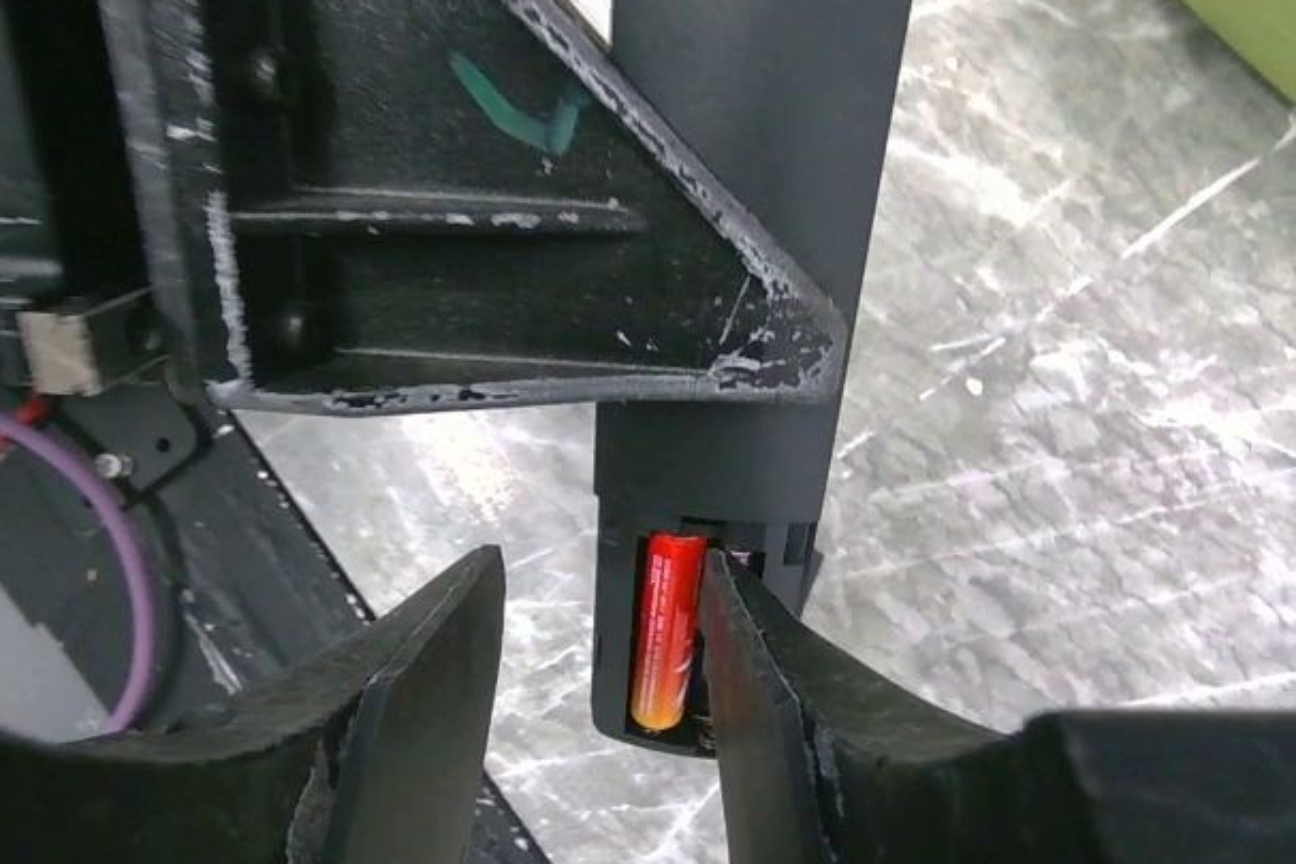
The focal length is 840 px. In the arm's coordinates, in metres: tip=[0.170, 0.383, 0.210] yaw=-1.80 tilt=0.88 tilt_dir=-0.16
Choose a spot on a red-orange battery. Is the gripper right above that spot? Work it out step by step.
Red-orange battery: at (667, 634)
Going straight down, the gripper lands at: (598, 568)
Gap right in the picture ≈ 0.012 m
Gap up in the picture ≈ -0.012 m
Picture right, in the arm's axes = (cos(yaw), sin(yaw)) = (cos(-1.80), sin(-1.80)) = (-0.227, -0.974)
Picture up, in the arm's axes = (-sin(yaw), cos(yaw)) = (0.974, -0.227)
Move = gap right × picture right + gap up × picture up = 0.012 × (-0.227, -0.974) + (-0.012) × (0.974, -0.227) = (-0.014, -0.009) m
Goal = tip + move = (0.170, 0.383) + (-0.014, -0.009) = (0.156, 0.374) m
Length of the move = √((-0.014)² + (-0.009)²) = 0.017 m
Lined up (within 0.02 m)? 0.017 < 0.02, so yes
